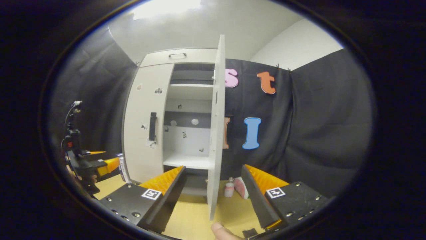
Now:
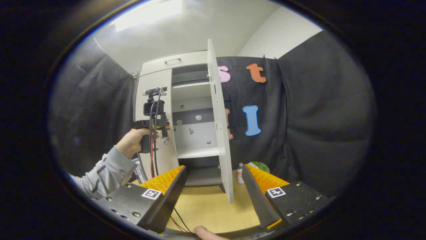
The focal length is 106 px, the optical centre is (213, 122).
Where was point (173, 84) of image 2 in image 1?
[172, 81]
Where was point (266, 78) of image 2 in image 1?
[276, 89]
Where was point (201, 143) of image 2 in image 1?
[193, 150]
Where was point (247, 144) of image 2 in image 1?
[242, 157]
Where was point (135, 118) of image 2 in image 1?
[126, 112]
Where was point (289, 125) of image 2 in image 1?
[289, 143]
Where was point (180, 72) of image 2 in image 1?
[183, 69]
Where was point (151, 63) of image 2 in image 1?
[155, 54]
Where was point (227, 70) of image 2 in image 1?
[235, 75]
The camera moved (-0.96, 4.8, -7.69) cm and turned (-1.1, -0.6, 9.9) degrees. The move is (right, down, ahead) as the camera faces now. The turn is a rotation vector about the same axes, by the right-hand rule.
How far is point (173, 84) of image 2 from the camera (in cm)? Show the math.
In image 1: (172, 81)
Lens distortion: too large to triangulate
Estimated depth ≈ 73.6 cm
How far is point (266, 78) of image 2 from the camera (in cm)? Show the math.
In image 1: (276, 89)
Lens distortion: too large to triangulate
Estimated depth ≈ 90.8 cm
